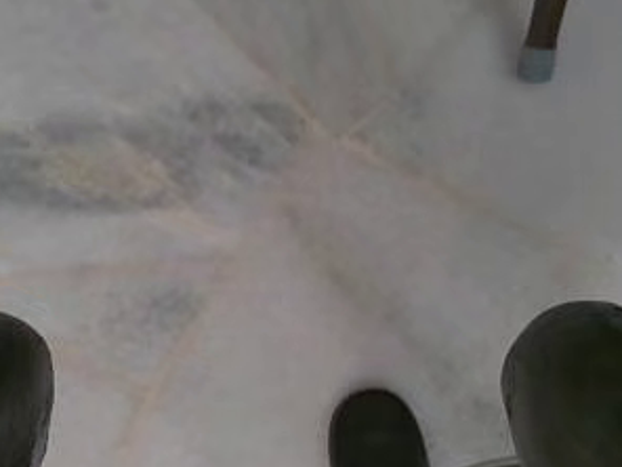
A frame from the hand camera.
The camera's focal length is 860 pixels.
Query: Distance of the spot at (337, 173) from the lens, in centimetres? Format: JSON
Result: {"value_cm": 63.7}
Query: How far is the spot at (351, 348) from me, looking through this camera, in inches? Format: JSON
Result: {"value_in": 24.5}
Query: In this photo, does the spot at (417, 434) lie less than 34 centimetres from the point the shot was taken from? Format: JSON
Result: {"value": false}
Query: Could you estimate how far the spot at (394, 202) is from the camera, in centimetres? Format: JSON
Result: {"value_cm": 63.5}
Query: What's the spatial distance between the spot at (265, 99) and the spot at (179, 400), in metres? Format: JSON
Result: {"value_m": 0.229}
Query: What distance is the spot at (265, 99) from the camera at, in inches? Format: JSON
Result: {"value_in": 25.3}
